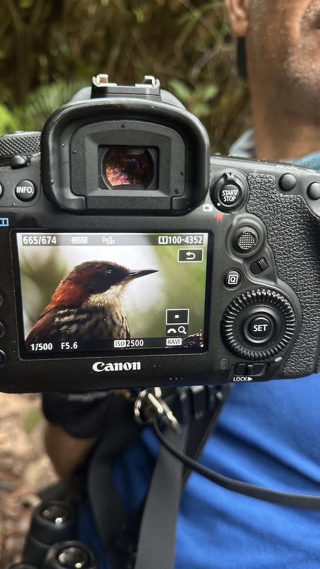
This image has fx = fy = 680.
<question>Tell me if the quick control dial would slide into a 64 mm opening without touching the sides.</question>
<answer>yes</answer>
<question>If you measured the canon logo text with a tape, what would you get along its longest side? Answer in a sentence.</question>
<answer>Based on the photo, the length of the canon logo text is estimated at 18 mm.</answer>
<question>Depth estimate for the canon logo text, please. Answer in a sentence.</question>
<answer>The image puts the canon logo text at a depth of 248 mm.</answer>
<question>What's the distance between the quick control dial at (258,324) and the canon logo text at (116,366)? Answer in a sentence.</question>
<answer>The real-world distance between the quick control dial at (258,324) and the canon logo text at (116,366) is approximately 55 mm.</answer>
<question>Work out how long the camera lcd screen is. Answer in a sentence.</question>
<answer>From one end to the other, the camera lcd screen is roughly 66 mm.</answer>
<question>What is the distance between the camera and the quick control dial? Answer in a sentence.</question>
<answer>The camera is separated from the quick control dial by 255 mm.</answer>
